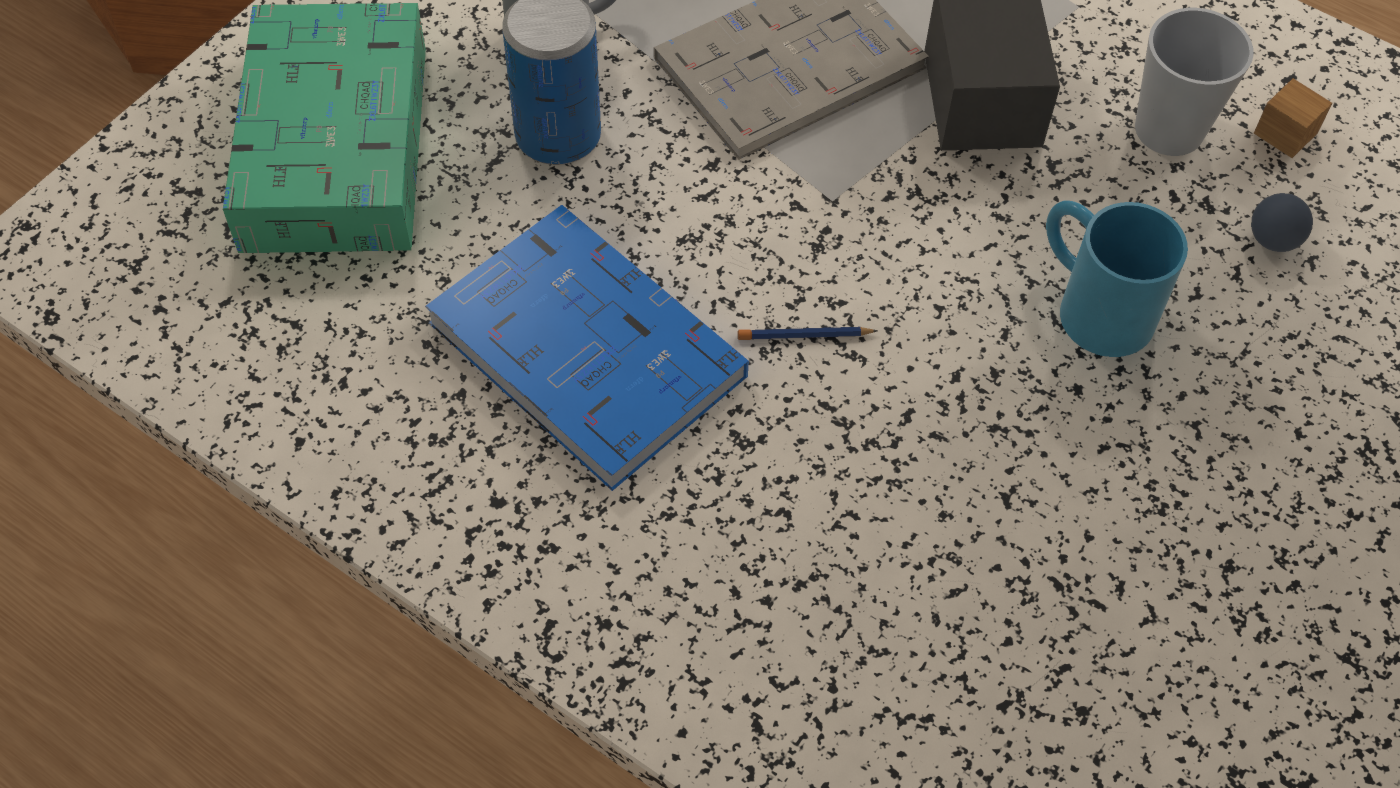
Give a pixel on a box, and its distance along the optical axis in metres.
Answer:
[991, 73], 1.253 metres

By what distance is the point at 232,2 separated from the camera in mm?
2366

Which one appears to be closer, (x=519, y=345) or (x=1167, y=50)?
(x=519, y=345)

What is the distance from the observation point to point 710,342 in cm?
118.1

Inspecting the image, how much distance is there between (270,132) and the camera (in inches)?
48.59

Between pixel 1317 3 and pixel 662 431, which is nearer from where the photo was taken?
pixel 662 431

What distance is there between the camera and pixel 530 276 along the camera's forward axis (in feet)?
3.965

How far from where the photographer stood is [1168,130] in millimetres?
1278

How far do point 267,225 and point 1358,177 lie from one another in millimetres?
812

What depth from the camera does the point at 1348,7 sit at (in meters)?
2.624

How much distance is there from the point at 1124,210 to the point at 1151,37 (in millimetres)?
158

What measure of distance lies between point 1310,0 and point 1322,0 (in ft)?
0.061

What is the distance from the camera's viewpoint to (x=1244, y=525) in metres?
1.136

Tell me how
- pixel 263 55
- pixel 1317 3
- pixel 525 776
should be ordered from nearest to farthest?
pixel 263 55 < pixel 525 776 < pixel 1317 3

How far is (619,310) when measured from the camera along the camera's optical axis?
119.4cm

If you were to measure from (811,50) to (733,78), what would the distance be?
0.068 m

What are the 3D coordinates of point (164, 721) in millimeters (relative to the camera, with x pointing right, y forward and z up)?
(-622, 1984, -380)

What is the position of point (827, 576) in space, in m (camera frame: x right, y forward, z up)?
(0.083, 1.112, -0.119)

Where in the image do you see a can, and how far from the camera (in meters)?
(553, 79), 1.206 meters
